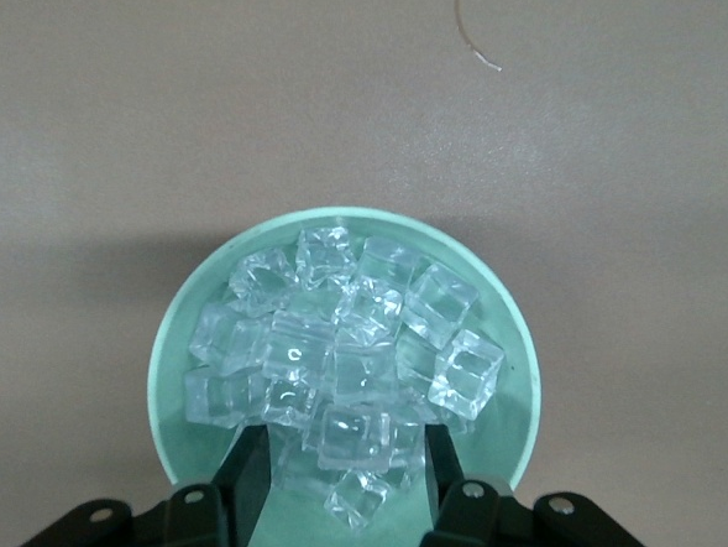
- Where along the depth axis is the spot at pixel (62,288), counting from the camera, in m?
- 0.216 m.
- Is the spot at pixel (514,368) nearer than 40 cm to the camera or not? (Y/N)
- Y.
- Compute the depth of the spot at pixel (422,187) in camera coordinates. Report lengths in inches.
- 8.1 in.
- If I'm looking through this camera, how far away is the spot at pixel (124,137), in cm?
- 20.6 cm.
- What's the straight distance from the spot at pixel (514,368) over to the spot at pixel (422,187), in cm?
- 8.5 cm.
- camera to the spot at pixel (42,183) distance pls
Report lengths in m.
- 0.210 m.
